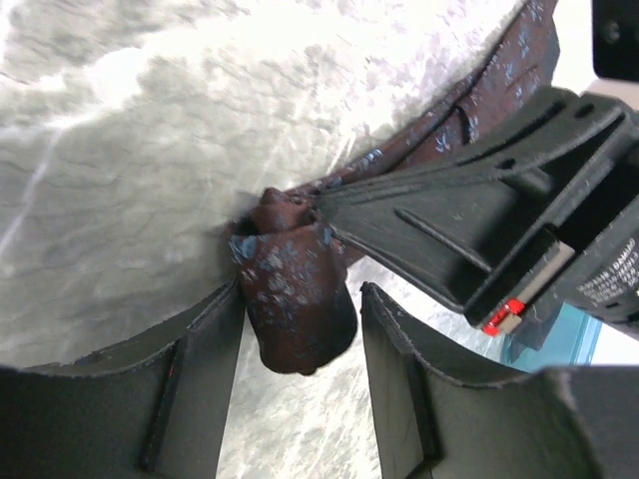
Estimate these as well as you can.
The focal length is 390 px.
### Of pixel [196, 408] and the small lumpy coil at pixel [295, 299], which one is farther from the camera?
The small lumpy coil at pixel [295, 299].

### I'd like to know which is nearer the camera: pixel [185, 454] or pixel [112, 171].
Pixel [185, 454].

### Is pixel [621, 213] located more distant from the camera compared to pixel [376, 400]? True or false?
True.

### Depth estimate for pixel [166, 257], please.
138 millimetres.

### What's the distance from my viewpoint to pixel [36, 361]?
114 millimetres.

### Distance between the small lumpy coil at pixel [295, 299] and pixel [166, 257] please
48 millimetres.

